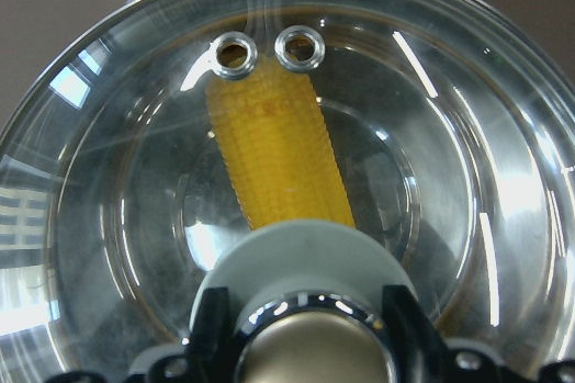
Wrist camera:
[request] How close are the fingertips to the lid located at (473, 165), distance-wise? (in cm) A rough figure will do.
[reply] I estimate 12 centimeters.
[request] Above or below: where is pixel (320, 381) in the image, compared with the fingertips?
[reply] Pixel (320, 381) appears below the fingertips in the image.
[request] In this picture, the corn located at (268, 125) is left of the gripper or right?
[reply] Pretty sure it's left.
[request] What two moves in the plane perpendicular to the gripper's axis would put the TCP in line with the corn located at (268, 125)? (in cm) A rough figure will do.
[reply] Go 1 centimeter to the left and 5 centimeters up.
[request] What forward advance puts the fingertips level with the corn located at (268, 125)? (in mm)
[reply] 66 millimeters.
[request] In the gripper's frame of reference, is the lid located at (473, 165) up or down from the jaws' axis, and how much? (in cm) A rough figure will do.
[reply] For the arm to point straight at the lid located at (473, 165), its up/down shift in the gripper's own frame is 3 centimeters up.
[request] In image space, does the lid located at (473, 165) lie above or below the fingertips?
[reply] In the shot, the lid located at (473, 165) is above the fingertips.
